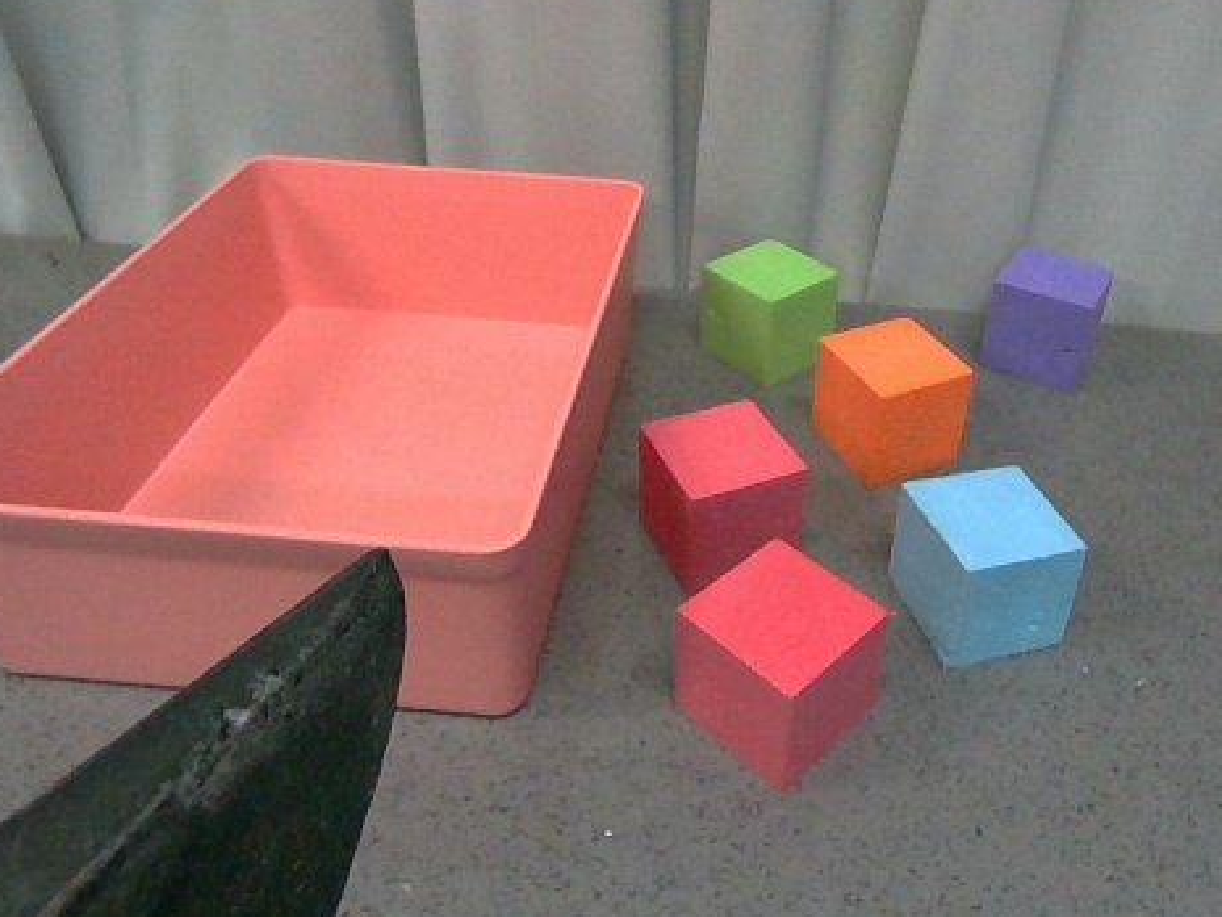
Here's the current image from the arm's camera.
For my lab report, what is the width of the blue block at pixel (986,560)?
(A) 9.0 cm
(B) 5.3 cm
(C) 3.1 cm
A
